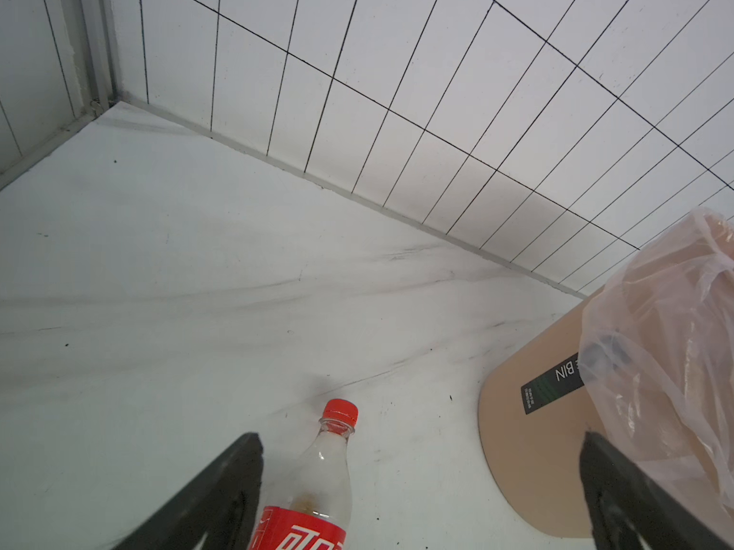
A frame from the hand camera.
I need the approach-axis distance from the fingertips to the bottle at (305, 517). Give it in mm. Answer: It's 57 mm.
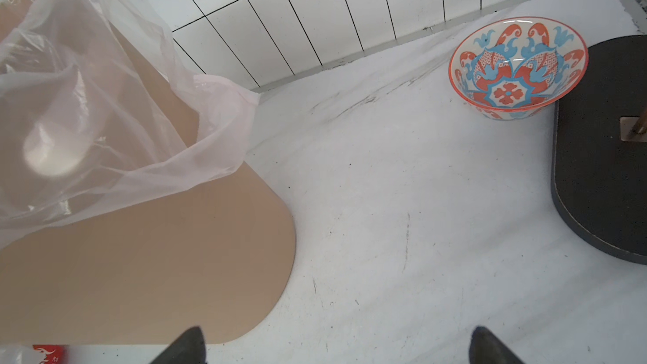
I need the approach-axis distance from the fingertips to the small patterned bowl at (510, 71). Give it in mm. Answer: It's 308 mm.
